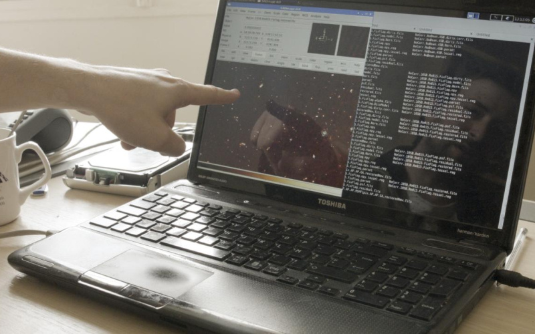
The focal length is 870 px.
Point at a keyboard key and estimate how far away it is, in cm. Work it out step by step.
Location: (195, 248)
Edge pixels: (163, 240), (227, 256)
Apparent size = √((227 − 163)² + (256 − 240)²) = 66 px
True size ≈ 5.8 cm
Distance from the camera = focal length × true size / apparent size = 870 × 5.8 / 66 = 76.5 cm
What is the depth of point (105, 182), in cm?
94.7
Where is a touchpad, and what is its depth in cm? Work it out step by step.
Location: (154, 272)
Edge pixels: (92, 268), (208, 276)
Apparent size = √((208 − 92)² + (276 − 268)²) = 116 px
True size ≈ 9.7 cm
Distance from the camera = focal length × true size / apparent size = 870 × 9.7 / 116 = 72.8 cm
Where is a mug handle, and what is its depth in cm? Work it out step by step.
Location: (42, 178)
Edge pixels: (23, 203), (33, 141)
Apparent size = √((33 − 23)² + (203 − 141)²) = 63 px
True size ≈ 6.4 cm
Distance from the camera = focal length × true size / apparent size = 870 × 6.4 / 63 = 88.4 cm
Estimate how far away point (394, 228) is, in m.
0.794
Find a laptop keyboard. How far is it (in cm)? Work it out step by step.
Location: (298, 252)
Edge pixels: (92, 220), (456, 290)
Apparent size = √((456 − 92)² + (290 − 220)²) = 371 px
True size ≈ 31.6 cm
Distance from the camera = focal length × true size / apparent size = 870 × 31.6 / 371 = 74.1 cm
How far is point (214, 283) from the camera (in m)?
0.702
